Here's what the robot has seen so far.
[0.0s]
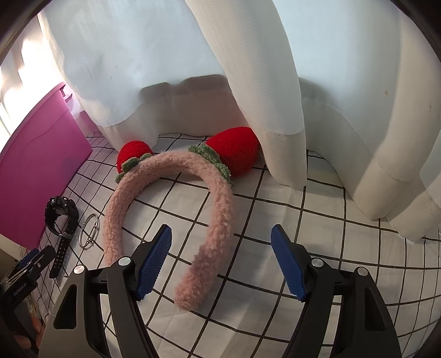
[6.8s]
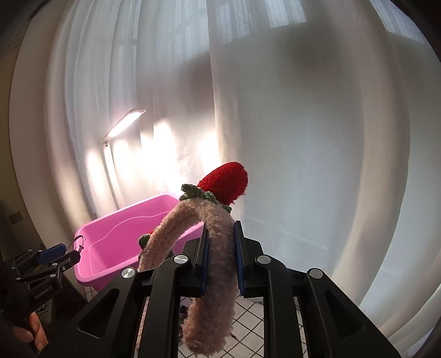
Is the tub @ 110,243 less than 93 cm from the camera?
yes
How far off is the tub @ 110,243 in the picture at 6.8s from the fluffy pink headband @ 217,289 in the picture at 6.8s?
roughly 52.6 cm
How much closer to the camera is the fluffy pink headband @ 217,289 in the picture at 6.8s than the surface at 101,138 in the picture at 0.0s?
25.7 cm
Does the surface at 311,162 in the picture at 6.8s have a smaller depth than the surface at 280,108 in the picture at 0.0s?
no
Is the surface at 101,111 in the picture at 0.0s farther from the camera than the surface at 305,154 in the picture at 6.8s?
no
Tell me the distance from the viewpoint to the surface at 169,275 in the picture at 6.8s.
roughly 6.6 cm
